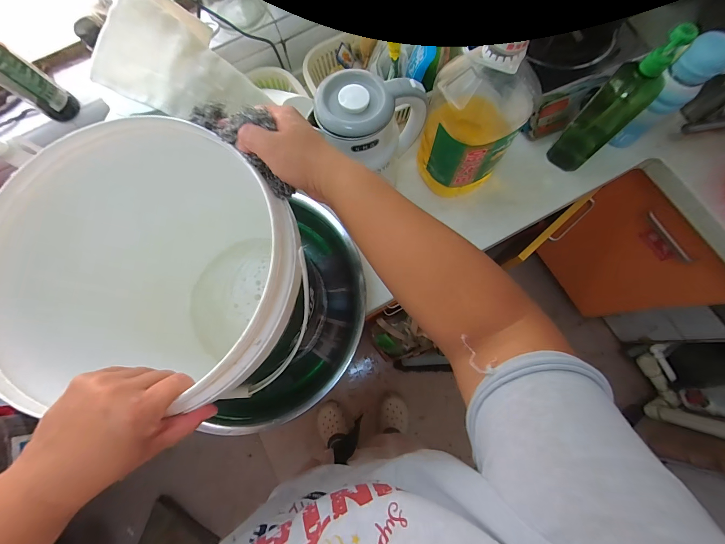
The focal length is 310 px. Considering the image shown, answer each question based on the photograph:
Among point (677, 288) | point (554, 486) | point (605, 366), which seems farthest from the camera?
point (605, 366)

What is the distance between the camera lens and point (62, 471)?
0.676ft

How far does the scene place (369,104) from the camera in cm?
48.5

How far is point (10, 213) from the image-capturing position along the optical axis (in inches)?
12.59

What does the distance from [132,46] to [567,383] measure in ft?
2.223

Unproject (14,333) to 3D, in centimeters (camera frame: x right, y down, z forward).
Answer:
(-39.6, 7.0, 34.9)

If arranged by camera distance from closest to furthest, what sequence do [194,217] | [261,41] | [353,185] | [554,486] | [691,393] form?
[554,486] < [353,185] < [194,217] < [261,41] < [691,393]

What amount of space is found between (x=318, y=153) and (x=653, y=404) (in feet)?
4.669

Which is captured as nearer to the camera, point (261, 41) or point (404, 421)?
point (261, 41)

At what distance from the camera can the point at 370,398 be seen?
4.281ft

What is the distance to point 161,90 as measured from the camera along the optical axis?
457mm

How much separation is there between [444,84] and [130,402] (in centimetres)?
56.6

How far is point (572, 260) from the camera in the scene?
1.223m

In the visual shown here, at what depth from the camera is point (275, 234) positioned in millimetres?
283

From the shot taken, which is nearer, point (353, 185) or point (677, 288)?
point (353, 185)

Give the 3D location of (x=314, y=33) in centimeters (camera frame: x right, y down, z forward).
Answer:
(-10.9, -54.6, 70.1)

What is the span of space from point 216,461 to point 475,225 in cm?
140.3

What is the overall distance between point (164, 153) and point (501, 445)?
580 mm

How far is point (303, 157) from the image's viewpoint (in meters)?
0.281

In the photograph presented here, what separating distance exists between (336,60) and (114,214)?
59.7 centimetres

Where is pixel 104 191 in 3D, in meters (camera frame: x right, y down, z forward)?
(-0.356, -0.111, 0.424)

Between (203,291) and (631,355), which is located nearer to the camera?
(203,291)

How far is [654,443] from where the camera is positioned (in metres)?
1.007
